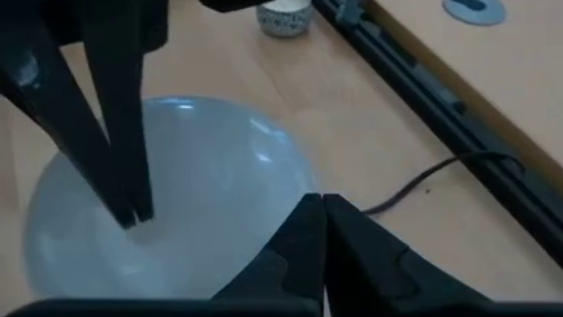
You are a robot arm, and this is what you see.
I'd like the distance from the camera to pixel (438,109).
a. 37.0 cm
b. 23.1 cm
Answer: a
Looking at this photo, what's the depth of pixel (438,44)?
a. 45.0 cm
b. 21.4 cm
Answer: a
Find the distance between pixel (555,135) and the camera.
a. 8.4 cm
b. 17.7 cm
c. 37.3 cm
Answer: c
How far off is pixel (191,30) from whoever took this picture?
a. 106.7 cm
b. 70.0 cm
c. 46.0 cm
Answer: c
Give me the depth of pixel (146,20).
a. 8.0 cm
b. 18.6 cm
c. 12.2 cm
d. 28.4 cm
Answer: c
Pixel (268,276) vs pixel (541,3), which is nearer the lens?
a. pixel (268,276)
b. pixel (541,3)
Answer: a
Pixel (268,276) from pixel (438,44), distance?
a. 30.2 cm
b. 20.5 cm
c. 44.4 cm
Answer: c
